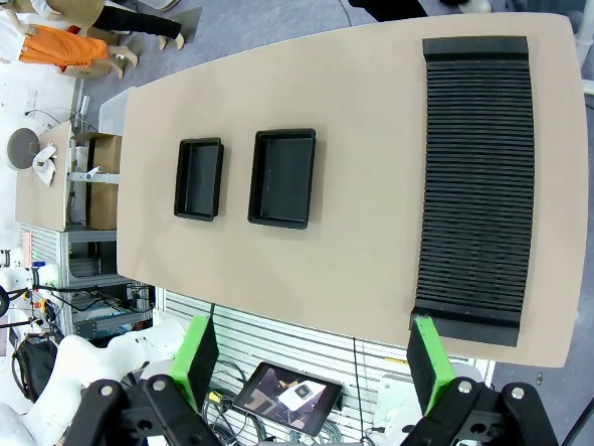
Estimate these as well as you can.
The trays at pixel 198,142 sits 0.82 m from the camera.
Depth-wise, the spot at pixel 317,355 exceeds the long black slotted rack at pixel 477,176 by 0.33 m.
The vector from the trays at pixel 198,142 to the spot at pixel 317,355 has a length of 0.59 m.
